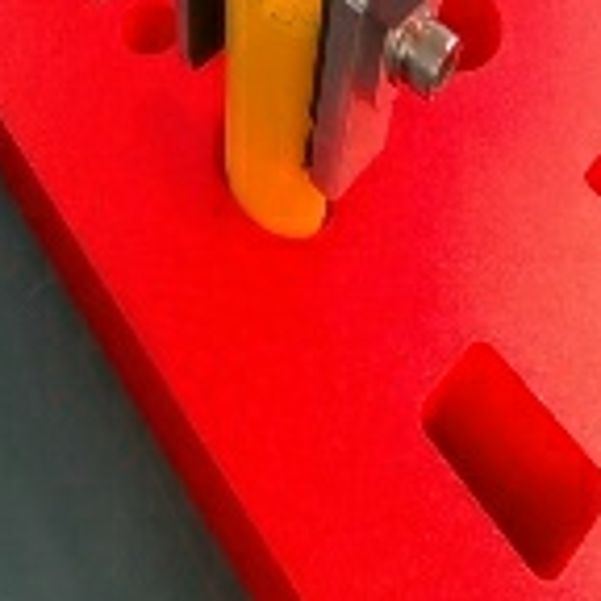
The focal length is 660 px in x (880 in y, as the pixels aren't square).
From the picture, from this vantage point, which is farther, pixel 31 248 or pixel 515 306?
pixel 31 248

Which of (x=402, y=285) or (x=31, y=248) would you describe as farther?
(x=31, y=248)

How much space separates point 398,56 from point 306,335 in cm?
5.9

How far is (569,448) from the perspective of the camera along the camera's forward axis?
0.153m

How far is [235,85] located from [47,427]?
98mm

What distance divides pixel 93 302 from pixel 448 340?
9.3 centimetres

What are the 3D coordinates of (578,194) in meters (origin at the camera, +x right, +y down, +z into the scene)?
(0.072, -0.021, 0.178)

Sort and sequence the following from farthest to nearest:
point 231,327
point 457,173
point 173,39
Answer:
1. point 173,39
2. point 457,173
3. point 231,327

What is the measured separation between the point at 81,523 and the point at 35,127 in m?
0.082

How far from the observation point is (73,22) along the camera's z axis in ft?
0.599

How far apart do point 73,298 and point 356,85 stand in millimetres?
120

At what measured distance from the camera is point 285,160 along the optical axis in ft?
0.482

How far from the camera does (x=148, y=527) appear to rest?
0.179 meters

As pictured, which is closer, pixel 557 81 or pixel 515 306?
pixel 515 306

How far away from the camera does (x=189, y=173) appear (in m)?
0.169

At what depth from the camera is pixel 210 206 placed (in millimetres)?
166

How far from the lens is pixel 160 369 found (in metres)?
0.149

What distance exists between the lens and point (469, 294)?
6.43 inches

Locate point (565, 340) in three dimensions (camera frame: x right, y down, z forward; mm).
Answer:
(62, 7, 161)

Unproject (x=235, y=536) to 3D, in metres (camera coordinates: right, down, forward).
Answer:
(-0.015, 0.041, 0.156)

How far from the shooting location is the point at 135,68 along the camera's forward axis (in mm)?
179

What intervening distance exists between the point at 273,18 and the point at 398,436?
0.237 ft

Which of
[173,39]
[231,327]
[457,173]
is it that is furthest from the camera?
[173,39]
